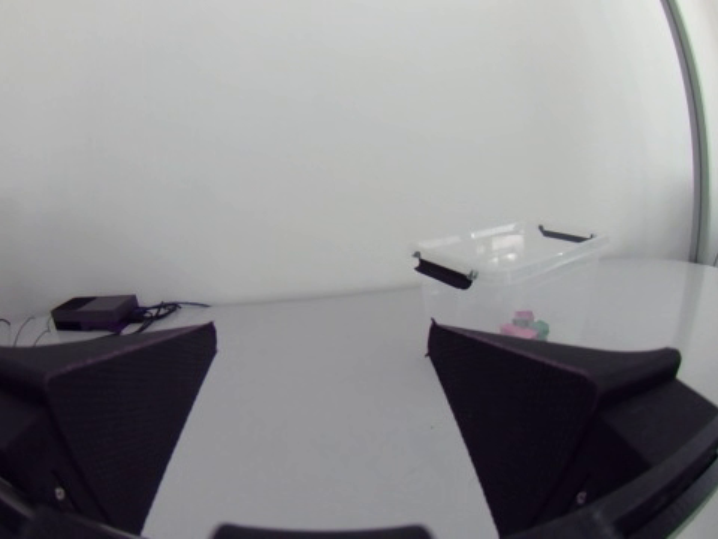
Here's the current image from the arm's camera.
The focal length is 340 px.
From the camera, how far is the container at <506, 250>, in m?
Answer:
approx. 0.548 meters
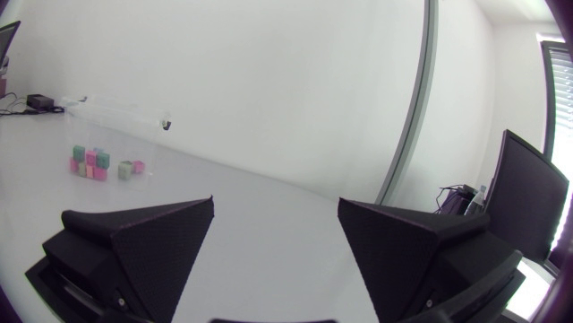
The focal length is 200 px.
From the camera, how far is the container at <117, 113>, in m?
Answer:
approx. 0.307 meters
